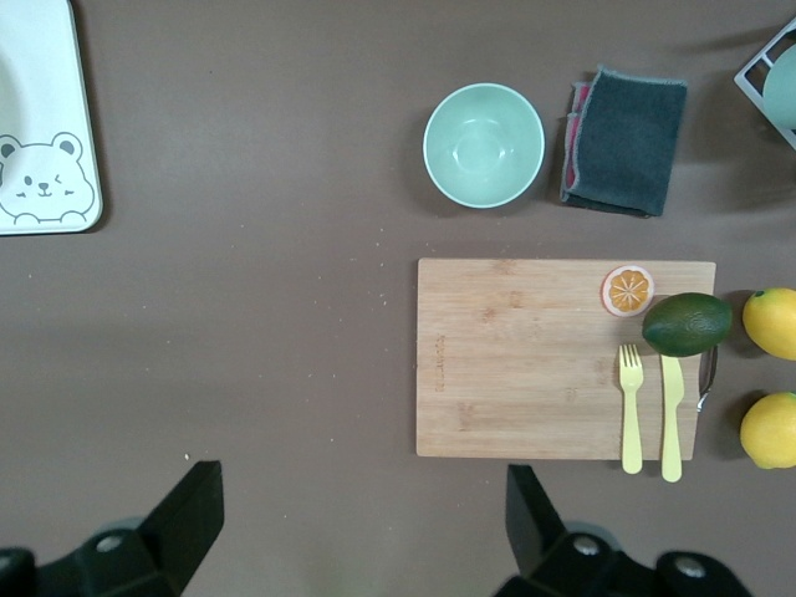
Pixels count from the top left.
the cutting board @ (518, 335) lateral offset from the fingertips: Right 147mm
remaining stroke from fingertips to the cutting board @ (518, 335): 382mm
